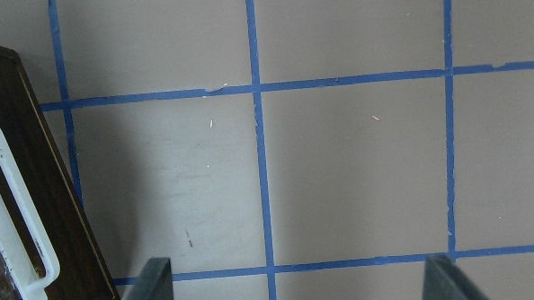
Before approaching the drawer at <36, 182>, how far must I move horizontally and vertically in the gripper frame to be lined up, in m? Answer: left 0.271 / down 0.044
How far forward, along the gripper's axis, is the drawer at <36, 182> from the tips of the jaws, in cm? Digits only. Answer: 29.2
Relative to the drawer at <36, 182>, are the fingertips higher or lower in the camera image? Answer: lower
